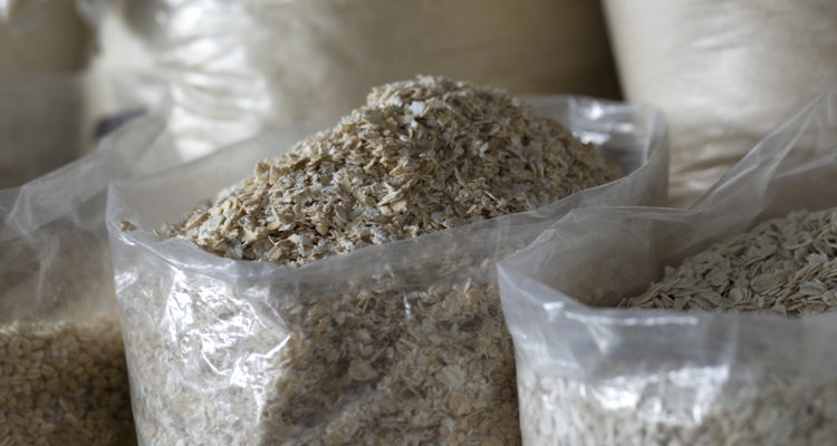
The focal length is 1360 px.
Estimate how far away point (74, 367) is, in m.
0.551
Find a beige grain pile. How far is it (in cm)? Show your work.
Pixel: (400, 174)
Edges: (172, 231), (570, 134)
Apparent size = √((570 - 172)² + (231 - 134)²) = 410 px
Actual size ≈ 15.5 cm
Distance from the camera = focal length · actual size / apparent size = 1360 · 15.5 / 410 = 51.4 cm
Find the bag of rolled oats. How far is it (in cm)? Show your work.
Pixel: (354, 301)
Edges: (131, 368), (662, 132)
Apparent size = √((662 - 131)² + (368 - 132)²) = 581 px
Actual size ≈ 21.0 cm
Distance from the camera = focal length · actual size / apparent size = 1360 · 21.0 / 581 = 49.2 cm
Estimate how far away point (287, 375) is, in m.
0.467
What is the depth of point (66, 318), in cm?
56.5
